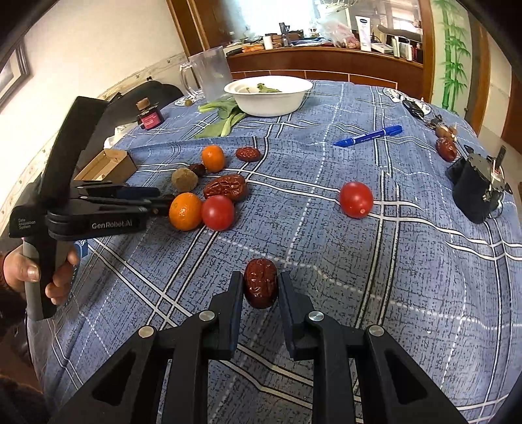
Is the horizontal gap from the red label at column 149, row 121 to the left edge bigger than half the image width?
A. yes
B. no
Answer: B.
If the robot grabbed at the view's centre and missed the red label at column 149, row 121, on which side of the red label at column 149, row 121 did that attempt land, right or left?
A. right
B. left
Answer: A.
